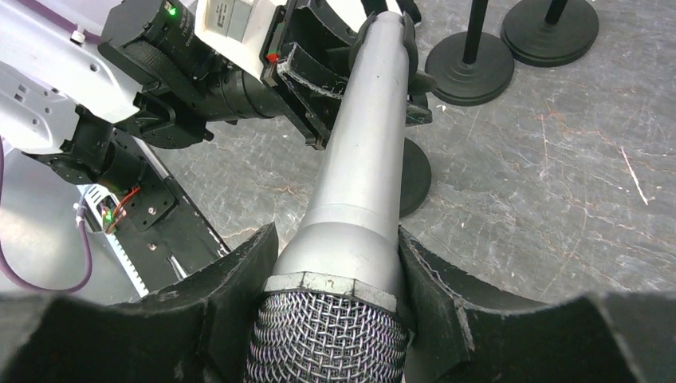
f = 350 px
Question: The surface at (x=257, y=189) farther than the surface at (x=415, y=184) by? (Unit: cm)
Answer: Around 6.3 centimetres deeper.

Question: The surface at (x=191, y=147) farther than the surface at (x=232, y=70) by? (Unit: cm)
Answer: Around 25.6 centimetres deeper.

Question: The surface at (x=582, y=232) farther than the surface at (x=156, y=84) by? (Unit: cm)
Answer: Around 10.0 centimetres deeper.

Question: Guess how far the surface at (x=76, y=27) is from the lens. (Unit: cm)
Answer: 25.2 centimetres from the camera.

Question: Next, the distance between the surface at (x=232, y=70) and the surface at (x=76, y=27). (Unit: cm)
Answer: I get 11.4 centimetres.

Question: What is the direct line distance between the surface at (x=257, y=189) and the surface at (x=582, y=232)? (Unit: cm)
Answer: Approximately 39.0 centimetres.

